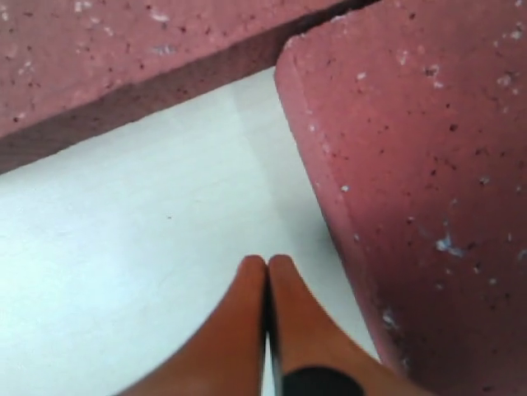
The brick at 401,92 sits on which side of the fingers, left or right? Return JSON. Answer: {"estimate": "right"}
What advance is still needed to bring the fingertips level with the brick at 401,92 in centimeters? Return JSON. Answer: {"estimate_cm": 0.7}
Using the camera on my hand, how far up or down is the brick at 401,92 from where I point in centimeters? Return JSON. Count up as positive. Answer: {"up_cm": 5.6}
